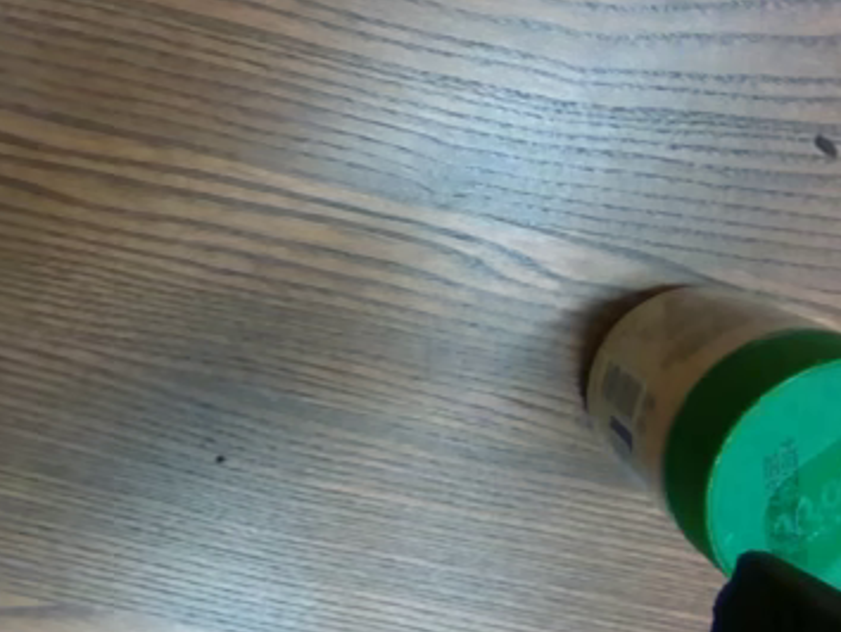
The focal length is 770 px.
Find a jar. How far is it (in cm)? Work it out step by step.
Position in the image: (799, 443)
Edge pixels: (731, 570), (826, 330)
Size in the image = sqrt((826 - 731)^2 + (570 - 330)^2) = 258 px
Real size ≈ 6.1 cm
Depth = focal length * real size / size in the image = 770 * 6.1 / 258 = 18.2 cm
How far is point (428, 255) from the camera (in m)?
0.246
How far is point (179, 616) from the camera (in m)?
0.271
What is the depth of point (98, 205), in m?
0.240
